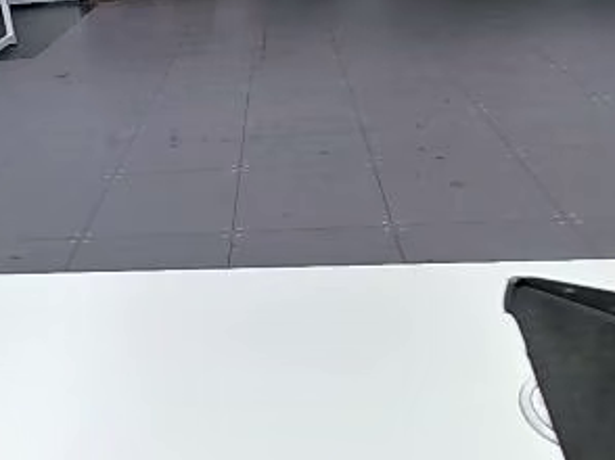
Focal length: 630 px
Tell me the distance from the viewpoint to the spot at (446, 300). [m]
Approx. 0.450 m.

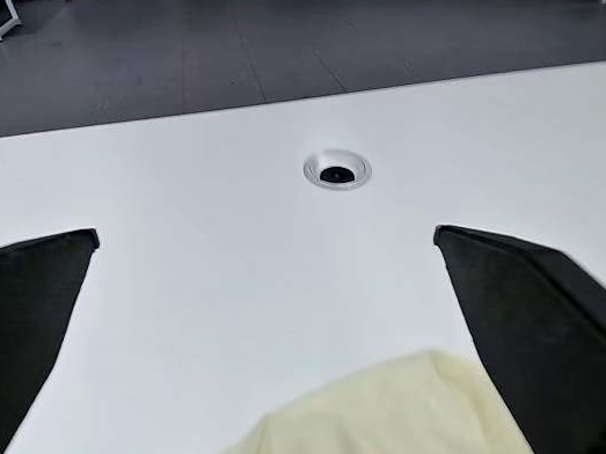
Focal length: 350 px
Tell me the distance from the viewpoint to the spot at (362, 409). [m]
Approx. 0.182 m.

